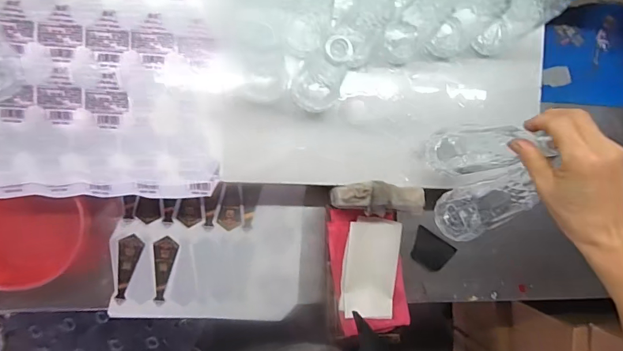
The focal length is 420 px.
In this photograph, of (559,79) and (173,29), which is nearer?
(173,29)

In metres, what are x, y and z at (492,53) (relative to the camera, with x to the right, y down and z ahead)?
(0.267, -0.180, 0.619)

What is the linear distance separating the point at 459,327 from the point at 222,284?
84.2cm

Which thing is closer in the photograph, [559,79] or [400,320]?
[400,320]

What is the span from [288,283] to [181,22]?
0.435 meters

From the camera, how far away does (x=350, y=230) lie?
2.197ft

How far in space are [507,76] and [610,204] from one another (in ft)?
1.108

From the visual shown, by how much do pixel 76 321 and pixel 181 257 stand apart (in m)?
0.529

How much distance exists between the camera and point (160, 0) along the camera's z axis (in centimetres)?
58.3

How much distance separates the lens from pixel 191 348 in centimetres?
113.1

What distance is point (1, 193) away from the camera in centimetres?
56.9

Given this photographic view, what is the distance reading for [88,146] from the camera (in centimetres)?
57.7

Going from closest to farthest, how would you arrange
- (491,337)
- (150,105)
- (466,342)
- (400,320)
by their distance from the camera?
(150,105) → (400,320) → (491,337) → (466,342)

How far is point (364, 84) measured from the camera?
24.51 inches

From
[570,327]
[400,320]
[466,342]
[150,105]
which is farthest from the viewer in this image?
[466,342]

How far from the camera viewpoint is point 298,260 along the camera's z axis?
71.5cm

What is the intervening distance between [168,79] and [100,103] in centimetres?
9.3

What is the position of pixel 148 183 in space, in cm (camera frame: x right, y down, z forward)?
(-22.2, 1.2, 58.8)

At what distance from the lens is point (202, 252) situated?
703 millimetres

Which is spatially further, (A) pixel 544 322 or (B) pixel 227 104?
(A) pixel 544 322

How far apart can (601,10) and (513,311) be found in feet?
2.264

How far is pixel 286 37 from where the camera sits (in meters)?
0.595

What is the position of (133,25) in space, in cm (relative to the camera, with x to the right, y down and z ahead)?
(-23.7, -20.0, 58.0)
